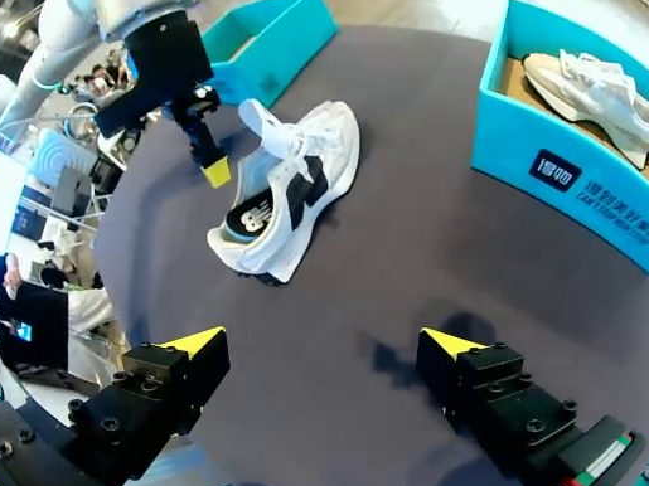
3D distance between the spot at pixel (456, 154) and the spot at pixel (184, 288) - 514 millimetres
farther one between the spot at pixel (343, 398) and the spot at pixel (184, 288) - The spot at pixel (184, 288)
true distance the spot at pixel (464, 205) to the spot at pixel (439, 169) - 63 millimetres
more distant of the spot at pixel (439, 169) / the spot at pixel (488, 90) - The spot at pixel (439, 169)
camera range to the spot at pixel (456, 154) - 325 millimetres
